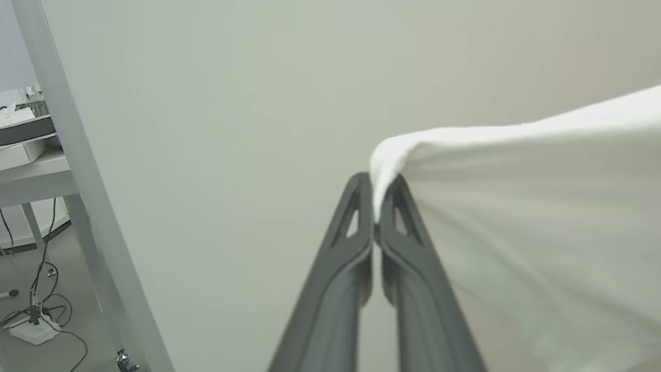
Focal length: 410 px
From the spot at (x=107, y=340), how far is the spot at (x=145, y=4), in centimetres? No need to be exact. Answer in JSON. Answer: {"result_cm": 131}
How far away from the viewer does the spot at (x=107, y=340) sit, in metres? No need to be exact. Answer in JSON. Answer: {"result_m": 1.33}
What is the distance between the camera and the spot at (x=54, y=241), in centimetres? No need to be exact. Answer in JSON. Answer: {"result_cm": 226}
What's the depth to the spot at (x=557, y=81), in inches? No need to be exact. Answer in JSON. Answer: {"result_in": 13}
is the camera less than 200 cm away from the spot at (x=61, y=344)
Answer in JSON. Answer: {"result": true}
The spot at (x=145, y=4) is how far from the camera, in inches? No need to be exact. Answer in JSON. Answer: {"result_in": 13}
